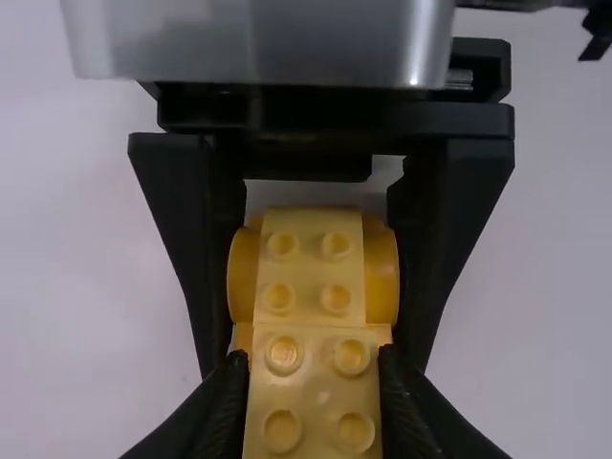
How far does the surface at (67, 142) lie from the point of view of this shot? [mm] 202 millimeters
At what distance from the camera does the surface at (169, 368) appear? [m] 0.140 meters
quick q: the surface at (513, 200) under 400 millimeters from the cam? yes
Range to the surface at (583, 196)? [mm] 161 millimeters
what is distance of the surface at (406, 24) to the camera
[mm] 38 millimeters
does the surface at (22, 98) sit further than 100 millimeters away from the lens yes
